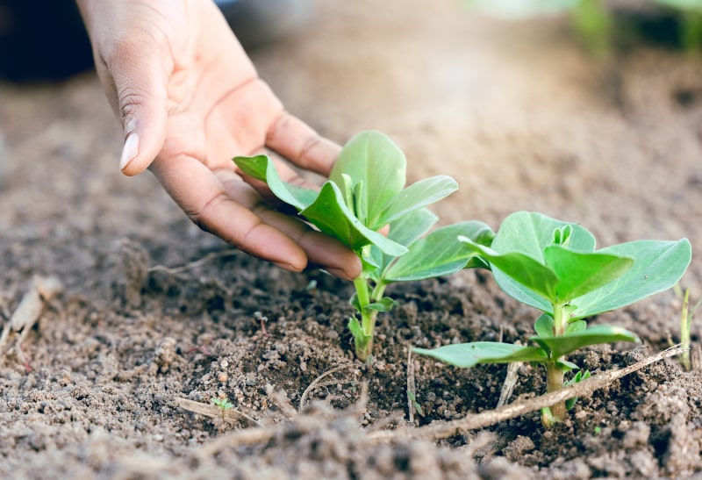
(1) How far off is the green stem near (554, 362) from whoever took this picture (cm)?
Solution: approximately 40.5cm
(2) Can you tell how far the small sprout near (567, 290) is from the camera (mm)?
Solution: approximately 391mm
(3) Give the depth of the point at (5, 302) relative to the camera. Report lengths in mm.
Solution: approximately 532mm
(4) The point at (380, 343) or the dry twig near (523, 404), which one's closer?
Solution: the dry twig near (523, 404)
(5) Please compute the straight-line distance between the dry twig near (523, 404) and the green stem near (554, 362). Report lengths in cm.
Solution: approximately 2.1cm
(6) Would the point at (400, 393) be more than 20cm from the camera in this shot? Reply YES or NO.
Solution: YES
